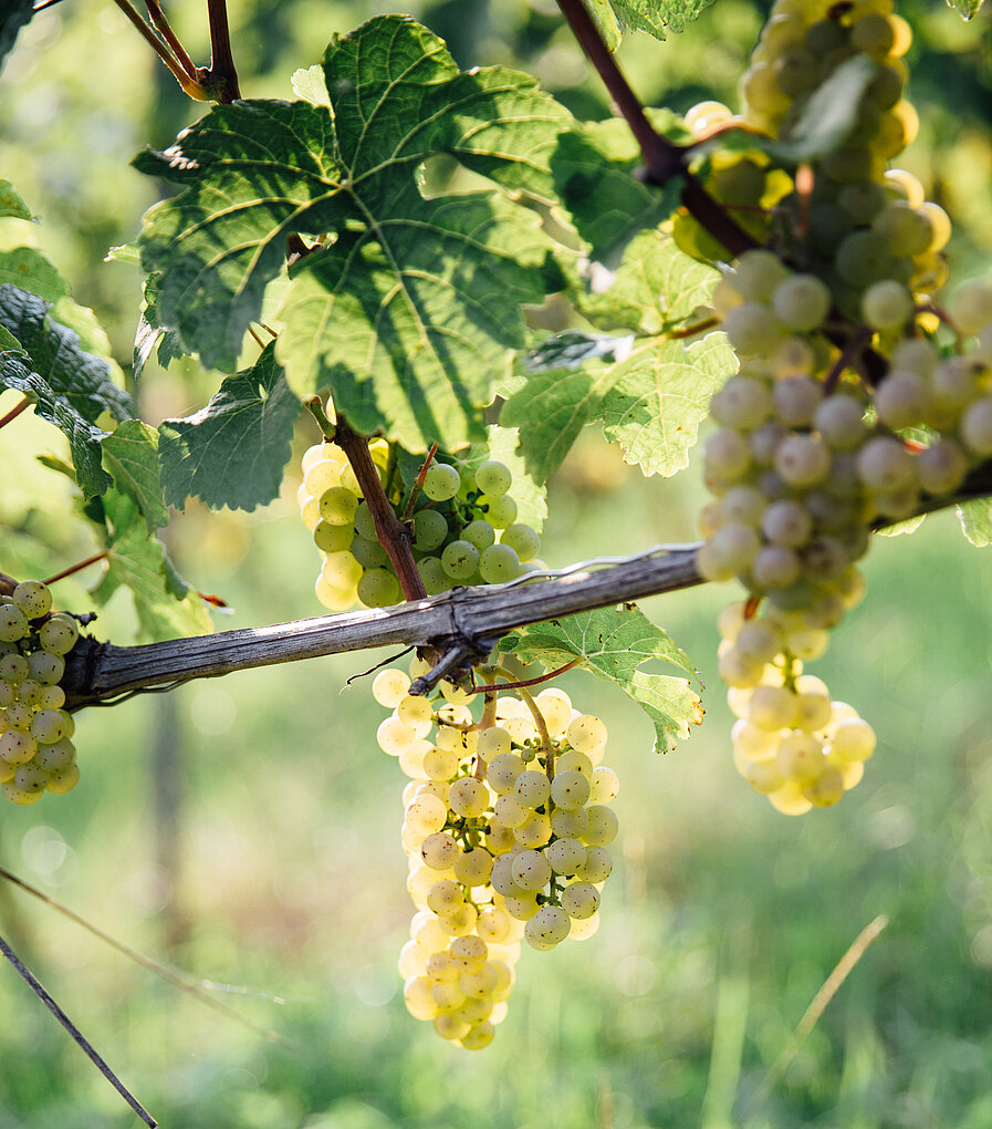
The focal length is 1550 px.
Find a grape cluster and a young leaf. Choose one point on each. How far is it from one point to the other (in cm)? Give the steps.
Grape cluster: pixel (494, 842), depth ≈ 53.0 cm
Young leaf: pixel (376, 223), depth ≈ 48.0 cm
Gap across the image ≈ 20.4 cm
Depth gap = 53.0 − 48.0 = 5.0 cm
Straight-line distance = √(gap across the image² + depth gap²) = √(20.4² + 5.0²) = 21.0 cm
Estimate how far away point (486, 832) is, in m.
0.54
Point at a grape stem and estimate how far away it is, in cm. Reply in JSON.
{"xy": [382, 510], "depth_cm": 54.2}
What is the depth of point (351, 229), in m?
0.48
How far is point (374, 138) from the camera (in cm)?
48.0
